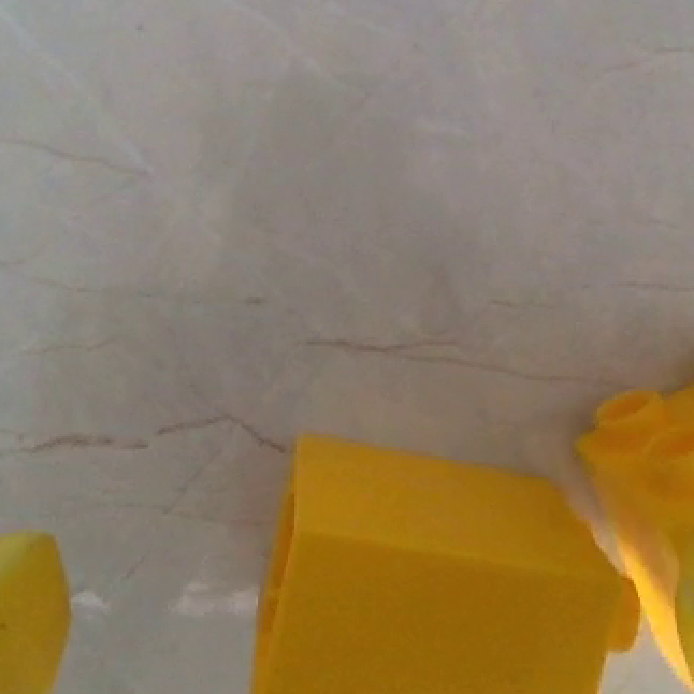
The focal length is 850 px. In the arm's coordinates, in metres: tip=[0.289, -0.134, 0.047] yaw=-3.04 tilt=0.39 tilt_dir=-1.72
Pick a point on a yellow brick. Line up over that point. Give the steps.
Yellow brick: at (420, 630)
Where the gripper would land: (370, 575)
Error right in the image ≈ 0.005 m
Error up in the image ≈ -0.007 m
Image right, in the arm's axes = (cos(yaw), sin(yaw)) = (cos(-3.04), sin(-3.04)) = (-0.995, -0.101)
Image up, in the arm's axes = (-sin(yaw), cos(yaw)) = (0.101, -0.995)
Move = error right * image right + error up * image up = 0.005 * (-0.995, -0.101) + (-0.007) * (0.101, -0.995) = (-0.006, 0.006) m
New position = tip + move = (0.289, -0.134) + (-0.006, 0.006) = (0.283, -0.128) m
Distance to move = sqrt((-0.006)^2 + 0.006^2) = 0.008 m
Already lined up (within 0.02 m)? 0.008 < 0.02, so yes
